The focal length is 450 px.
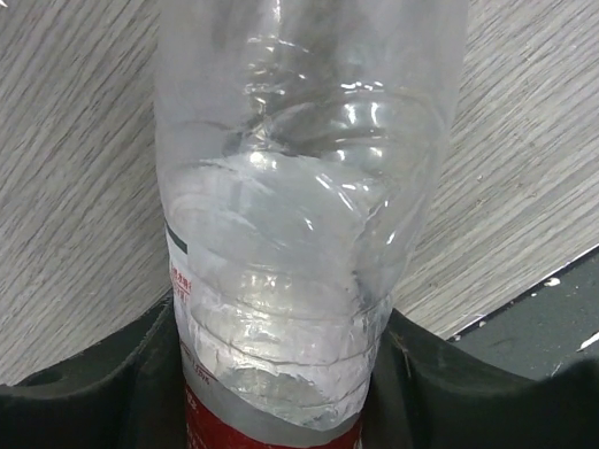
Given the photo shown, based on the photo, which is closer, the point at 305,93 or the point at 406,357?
the point at 406,357

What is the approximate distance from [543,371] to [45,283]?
185 mm

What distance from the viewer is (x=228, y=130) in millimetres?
105

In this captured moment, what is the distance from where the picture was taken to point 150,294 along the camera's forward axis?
159mm

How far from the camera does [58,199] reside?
5.68 inches

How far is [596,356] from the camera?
0.533 ft

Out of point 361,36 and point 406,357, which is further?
point 361,36

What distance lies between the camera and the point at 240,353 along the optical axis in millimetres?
94

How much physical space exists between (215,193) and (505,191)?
0.089 metres

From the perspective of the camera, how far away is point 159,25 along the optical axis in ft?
0.396

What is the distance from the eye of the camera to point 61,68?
126mm

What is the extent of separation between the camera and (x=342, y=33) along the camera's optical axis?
4.49 inches

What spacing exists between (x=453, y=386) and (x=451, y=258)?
9.0cm

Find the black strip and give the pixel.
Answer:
[583, 315]

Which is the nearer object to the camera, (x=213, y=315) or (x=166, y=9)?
(x=213, y=315)

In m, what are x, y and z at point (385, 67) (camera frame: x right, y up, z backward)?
(0.022, 0.040, -0.117)

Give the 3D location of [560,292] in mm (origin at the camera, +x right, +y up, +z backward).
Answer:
(87, -23, -152)

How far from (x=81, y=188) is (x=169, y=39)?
56 mm

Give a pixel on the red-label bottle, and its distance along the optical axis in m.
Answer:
(296,188), 0.096 m
